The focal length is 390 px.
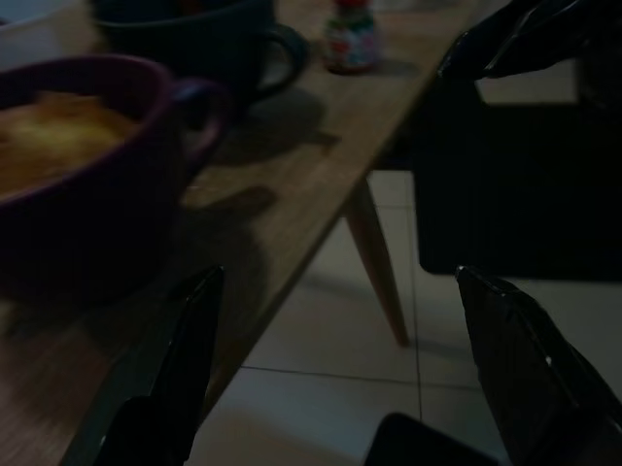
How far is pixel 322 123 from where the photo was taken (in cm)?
22.8

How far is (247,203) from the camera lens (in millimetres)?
185

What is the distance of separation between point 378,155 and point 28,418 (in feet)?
0.594

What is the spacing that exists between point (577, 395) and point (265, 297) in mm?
103

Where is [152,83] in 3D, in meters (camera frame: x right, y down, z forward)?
(-0.060, -0.056, 0.143)

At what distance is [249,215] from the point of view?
0.585 ft

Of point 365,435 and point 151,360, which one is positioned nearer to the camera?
point 151,360

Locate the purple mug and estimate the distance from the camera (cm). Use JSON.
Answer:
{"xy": [87, 175], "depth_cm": 9.9}

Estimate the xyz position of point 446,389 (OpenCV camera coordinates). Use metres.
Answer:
(0.290, 0.338, 0.845)

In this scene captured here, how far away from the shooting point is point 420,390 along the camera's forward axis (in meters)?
0.849

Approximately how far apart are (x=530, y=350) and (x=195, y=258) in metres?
0.128

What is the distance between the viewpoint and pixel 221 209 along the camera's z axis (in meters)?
0.183

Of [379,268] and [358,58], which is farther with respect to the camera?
[379,268]

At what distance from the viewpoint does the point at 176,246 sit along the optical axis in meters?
0.168

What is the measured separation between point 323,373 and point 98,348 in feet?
2.664

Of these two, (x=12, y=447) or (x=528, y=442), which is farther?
(x=12, y=447)

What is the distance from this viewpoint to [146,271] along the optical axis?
5.77 inches

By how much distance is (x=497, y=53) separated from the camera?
0.188 m
